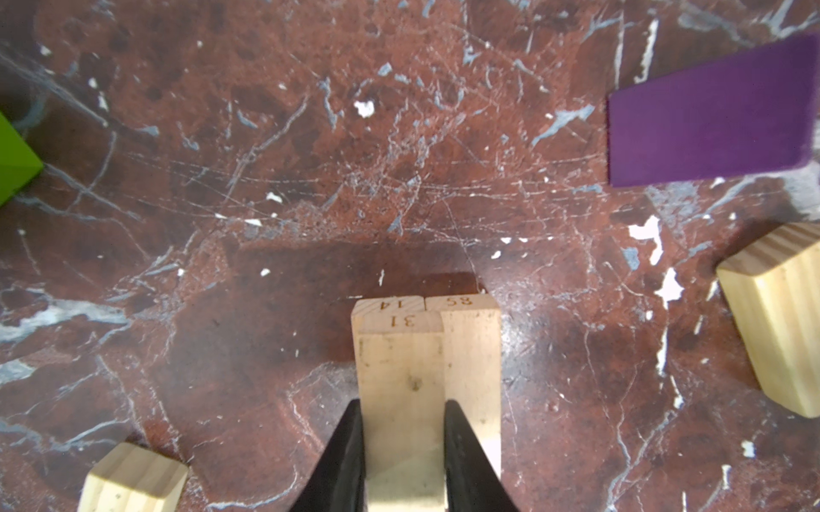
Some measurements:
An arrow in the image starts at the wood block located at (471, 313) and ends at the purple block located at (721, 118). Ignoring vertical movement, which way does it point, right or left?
right
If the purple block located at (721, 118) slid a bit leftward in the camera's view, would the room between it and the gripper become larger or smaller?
smaller
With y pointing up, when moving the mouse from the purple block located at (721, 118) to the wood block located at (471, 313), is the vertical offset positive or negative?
negative
